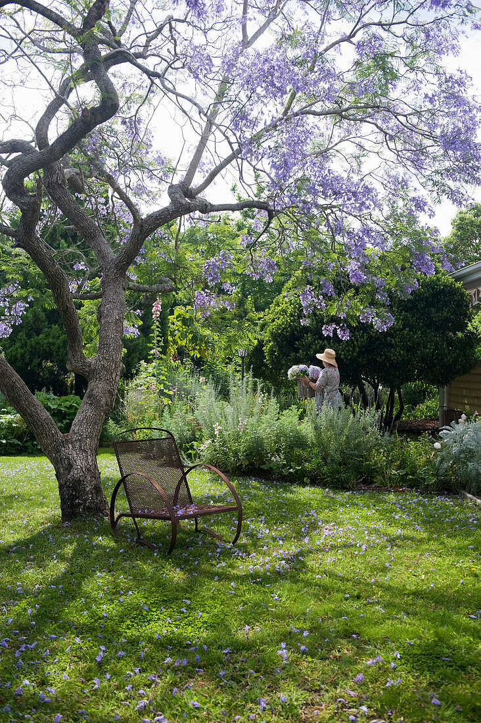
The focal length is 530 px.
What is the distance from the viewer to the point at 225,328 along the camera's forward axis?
7637 millimetres

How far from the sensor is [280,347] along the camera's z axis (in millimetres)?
11023

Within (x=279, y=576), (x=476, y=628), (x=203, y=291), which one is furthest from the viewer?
(x=203, y=291)

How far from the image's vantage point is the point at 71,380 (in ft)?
45.1

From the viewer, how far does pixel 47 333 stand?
513 inches

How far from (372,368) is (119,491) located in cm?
571

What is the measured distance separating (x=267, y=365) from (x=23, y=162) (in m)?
7.80

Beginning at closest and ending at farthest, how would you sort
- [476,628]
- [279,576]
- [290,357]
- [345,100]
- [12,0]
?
[476,628], [279,576], [12,0], [345,100], [290,357]

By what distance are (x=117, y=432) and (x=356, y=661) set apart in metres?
8.12

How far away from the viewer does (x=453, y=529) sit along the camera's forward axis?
5.01 metres

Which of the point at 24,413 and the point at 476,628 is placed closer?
the point at 476,628

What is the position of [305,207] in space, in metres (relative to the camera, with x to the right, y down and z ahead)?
(0.73, -1.72, 5.95)

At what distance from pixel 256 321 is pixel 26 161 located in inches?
156

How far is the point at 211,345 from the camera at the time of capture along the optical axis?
12.2 metres

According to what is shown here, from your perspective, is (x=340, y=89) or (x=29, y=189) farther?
(x=29, y=189)

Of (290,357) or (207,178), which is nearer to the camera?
(207,178)

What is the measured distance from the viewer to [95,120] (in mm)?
5074

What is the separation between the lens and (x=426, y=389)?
15.1 metres

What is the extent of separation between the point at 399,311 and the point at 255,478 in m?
4.81

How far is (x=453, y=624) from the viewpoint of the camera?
3139 millimetres

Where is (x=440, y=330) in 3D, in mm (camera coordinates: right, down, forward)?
(3798, -580, 10133)

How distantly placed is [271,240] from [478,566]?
4668 millimetres

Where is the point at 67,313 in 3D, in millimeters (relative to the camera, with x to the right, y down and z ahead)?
(-1894, -528, 5840)
